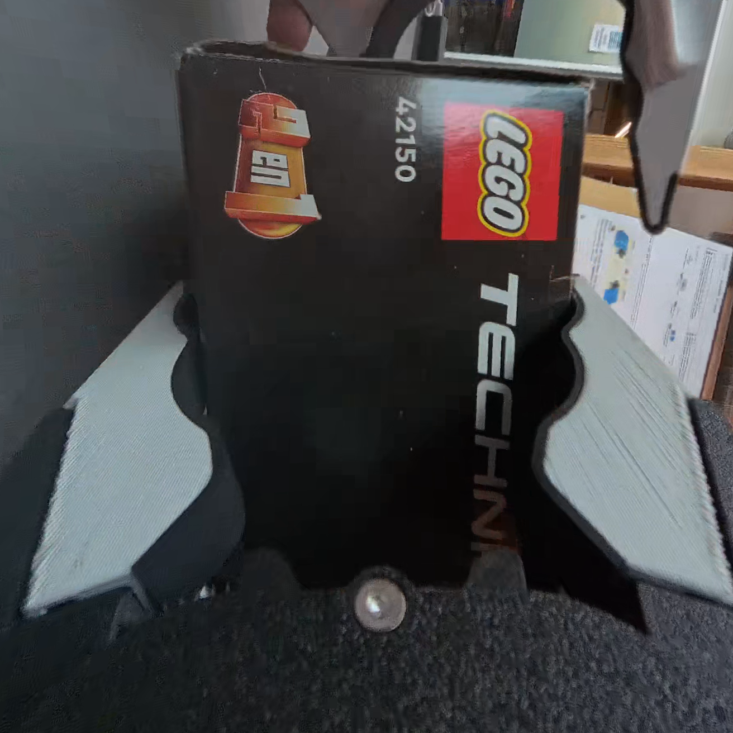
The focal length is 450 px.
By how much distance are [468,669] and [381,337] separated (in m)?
0.06

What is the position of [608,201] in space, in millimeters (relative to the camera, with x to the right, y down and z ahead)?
(338, -232, 588)

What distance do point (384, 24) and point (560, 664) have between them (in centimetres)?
20.0

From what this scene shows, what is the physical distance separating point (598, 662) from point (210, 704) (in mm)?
40

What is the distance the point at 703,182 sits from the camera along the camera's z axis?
2.34 metres

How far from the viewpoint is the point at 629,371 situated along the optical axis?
0.09 meters

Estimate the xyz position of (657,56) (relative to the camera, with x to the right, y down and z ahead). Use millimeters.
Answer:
(74, -78, 101)

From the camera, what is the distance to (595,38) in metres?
3.36

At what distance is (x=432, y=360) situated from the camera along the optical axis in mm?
103

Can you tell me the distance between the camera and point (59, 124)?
116 mm

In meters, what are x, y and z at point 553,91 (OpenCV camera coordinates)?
(0.041, -0.060, 0.089)

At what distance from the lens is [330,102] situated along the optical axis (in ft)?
0.29

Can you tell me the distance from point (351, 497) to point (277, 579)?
0.165 ft

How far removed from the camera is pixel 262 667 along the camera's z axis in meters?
0.05

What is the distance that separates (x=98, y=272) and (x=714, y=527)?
16.1cm

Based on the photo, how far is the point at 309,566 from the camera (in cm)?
11.5

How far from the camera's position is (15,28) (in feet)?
0.33
